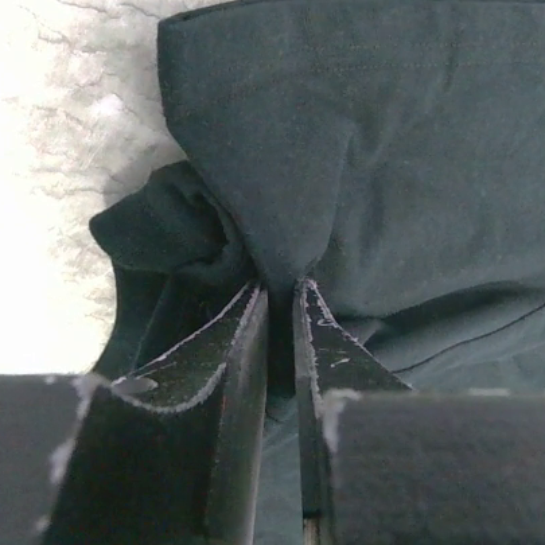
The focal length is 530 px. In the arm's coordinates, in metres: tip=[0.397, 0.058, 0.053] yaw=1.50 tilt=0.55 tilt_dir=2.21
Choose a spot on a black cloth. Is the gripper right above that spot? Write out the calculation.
Black cloth: pixel (396, 146)
Going straight down, the gripper lands at: (270, 271)
Offset right in the picture: about 0.057 m
Offset up in the picture: about 0.021 m
Picture right, in the arm's axes = (cos(yaw), sin(yaw)) = (cos(1.50), sin(1.50)) = (0.071, 0.997)
Picture up, in the arm's axes = (-sin(yaw), cos(yaw)) = (-0.997, 0.071)
Move = offset right * picture right + offset up * picture up = 0.057 * (0.071, 0.997) + 0.021 * (-0.997, 0.071) = (-0.017, 0.058) m
Goal = tip + move = (0.397, 0.058) + (-0.017, 0.058) = (0.380, 0.116) m
Distance to move = sqrt((-0.017)^2 + 0.058^2) = 0.060 m
Lined up (within 0.02 m)? 0.060 >= 0.02, so no
